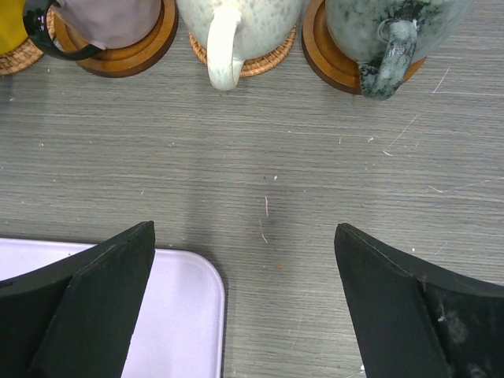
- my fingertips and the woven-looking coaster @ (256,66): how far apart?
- It measures 0.173 meters.
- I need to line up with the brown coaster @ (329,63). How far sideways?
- I'd say 0.071 meters to the right.
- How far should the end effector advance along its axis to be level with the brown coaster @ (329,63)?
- Something like 0.168 meters.
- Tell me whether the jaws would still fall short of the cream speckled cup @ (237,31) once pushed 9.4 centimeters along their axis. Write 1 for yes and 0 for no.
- 1
